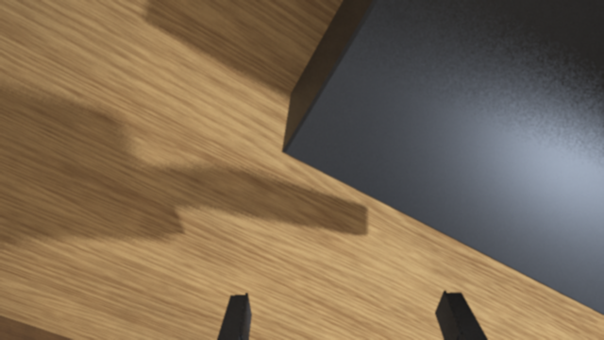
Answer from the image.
The box at pixel (x=469, y=126) is how far from the spot at (x=336, y=48)?
A) 3.1 inches
B) 14.3 inches
C) 1.5 inches
D) 6.7 inches
-> C
Can you estimate how far the spot at (x=243, y=92) is from the spot at (x=209, y=87) in inches?
-> 0.5 inches
Quick check: how far is the spot at (x=69, y=300) from the spot at (x=41, y=189)?
A) 4.5 inches
B) 3.0 inches
-> B
Tell me the distance between the spot at (x=254, y=170) and the spot at (x=157, y=237).
A) 2.5 inches
B) 4.1 inches
-> A
So how far away from us is the spot at (x=69, y=300) in this picture?
A) 7.6 inches
B) 4.8 inches
-> A
What's the depth of the spot at (x=209, y=87) in this frame?
A) 2.2 inches
B) 5.2 inches
C) 3.4 inches
-> B
